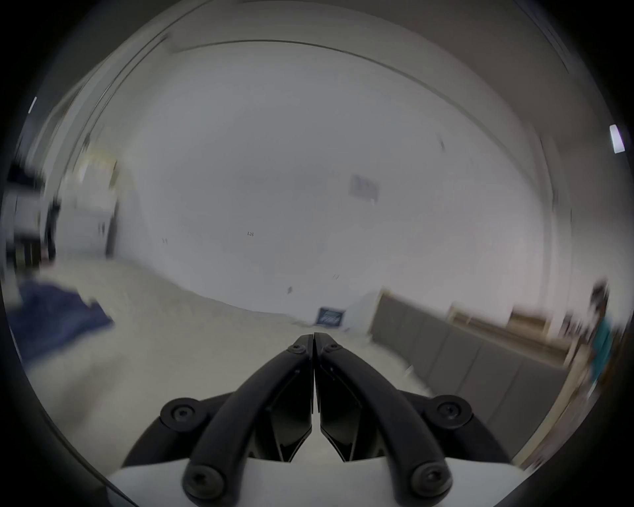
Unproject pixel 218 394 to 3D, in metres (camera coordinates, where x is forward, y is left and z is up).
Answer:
(0.348, 0.253, -0.359)

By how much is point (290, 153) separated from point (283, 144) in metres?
0.090

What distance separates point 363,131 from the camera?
50.12 inches

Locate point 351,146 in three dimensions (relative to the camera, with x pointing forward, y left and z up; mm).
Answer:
(1258, -259, 819)

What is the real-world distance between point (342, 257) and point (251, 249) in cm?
60.1

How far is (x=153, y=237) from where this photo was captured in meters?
1.013

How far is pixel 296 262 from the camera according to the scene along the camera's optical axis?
1204 mm

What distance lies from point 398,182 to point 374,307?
992 millimetres

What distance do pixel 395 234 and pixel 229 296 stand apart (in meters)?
1.250

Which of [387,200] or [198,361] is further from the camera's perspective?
[387,200]

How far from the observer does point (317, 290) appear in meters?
1.229

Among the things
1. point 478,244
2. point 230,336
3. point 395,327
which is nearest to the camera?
point 230,336

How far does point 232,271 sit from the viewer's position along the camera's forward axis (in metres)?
1.128

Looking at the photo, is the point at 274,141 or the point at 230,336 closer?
the point at 230,336

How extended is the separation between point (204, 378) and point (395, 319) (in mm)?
878

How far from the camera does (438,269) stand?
1.416 meters

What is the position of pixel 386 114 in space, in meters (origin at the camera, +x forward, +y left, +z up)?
(1.316, -0.629, 1.264)

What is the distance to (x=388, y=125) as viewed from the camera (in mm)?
1316

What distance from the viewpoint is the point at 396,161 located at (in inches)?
52.25

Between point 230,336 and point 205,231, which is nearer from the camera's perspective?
point 230,336

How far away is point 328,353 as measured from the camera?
0.081 meters

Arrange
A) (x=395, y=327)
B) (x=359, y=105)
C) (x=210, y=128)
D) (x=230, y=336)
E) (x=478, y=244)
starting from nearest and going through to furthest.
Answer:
(x=230, y=336), (x=395, y=327), (x=210, y=128), (x=359, y=105), (x=478, y=244)

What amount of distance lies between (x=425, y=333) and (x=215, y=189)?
4.719 ft
